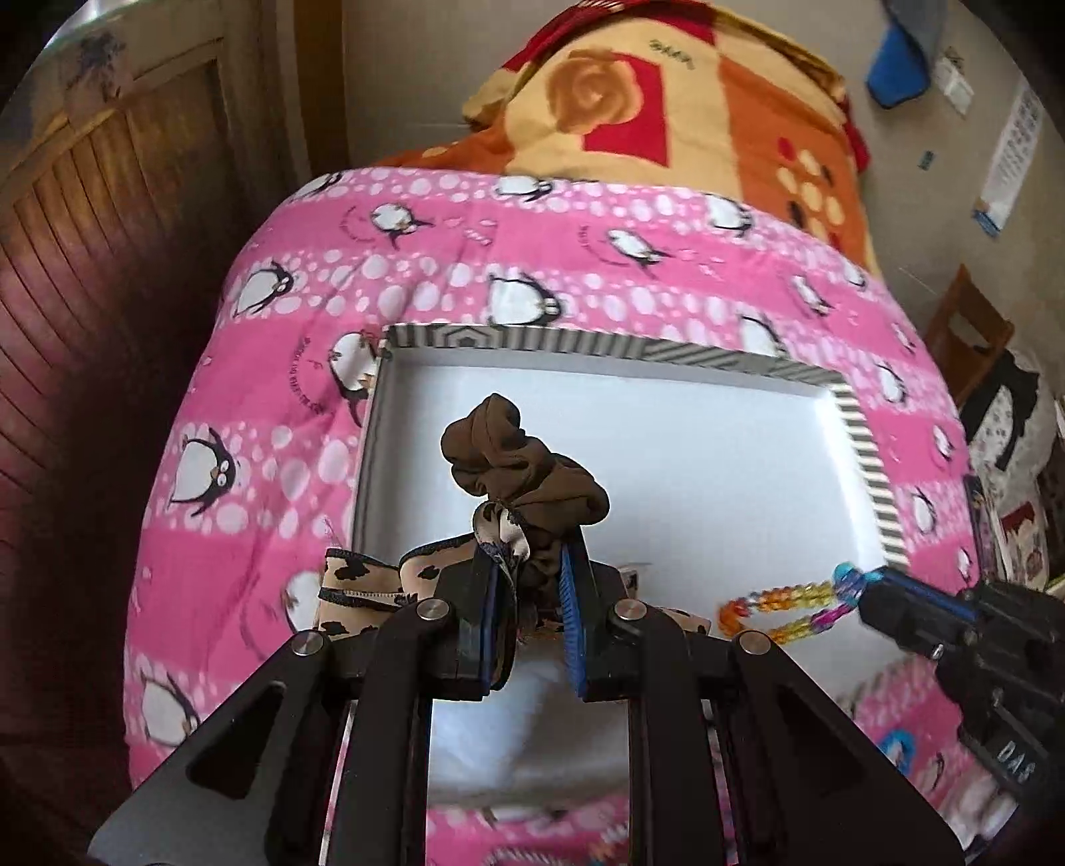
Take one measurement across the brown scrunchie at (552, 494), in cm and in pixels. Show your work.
Real size ≈ 4.3 cm
Edges: (471, 412), (561, 537)
Size in pixels = √((561 − 471)² + (537 − 412)²) = 154 px
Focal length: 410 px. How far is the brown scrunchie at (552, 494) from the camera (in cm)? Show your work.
Distance from the camera = focal length × real size / size in pixels = 410 × 4.3 / 154 = 11.4 cm
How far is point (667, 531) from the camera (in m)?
0.21
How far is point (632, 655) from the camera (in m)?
0.07
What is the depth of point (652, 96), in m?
0.30
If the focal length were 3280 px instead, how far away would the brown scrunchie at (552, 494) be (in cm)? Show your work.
Distance from the camera = focal length × real size / size in pixels = 3280 × 4.3 / 154 = 91.6 cm
